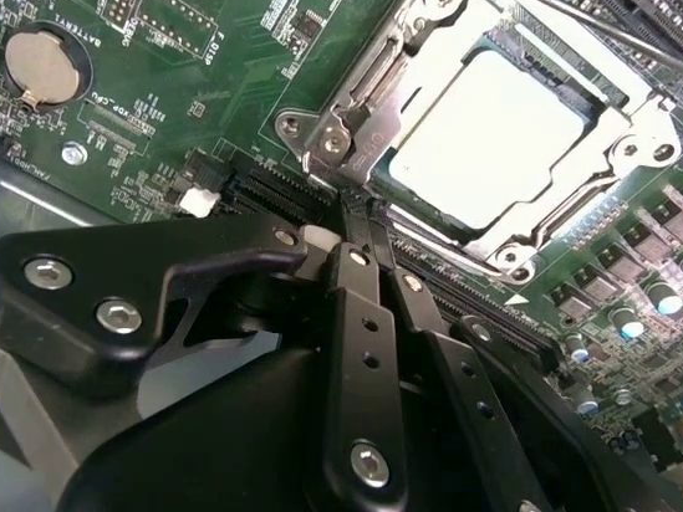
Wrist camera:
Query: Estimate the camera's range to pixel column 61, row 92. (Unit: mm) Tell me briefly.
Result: Approximately 134 millimeters.
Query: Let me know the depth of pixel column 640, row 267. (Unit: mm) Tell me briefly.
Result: 164 millimeters from the camera.
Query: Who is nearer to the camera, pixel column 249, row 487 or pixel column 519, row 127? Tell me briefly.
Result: Pixel column 249, row 487 is in front.
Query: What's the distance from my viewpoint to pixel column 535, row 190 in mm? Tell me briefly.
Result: About 149 millimeters from the camera.
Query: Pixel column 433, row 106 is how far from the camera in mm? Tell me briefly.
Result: It's roughly 133 millimeters from the lens.
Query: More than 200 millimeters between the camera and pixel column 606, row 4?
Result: No.
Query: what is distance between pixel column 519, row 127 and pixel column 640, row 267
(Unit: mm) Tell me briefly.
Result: About 69 millimeters.
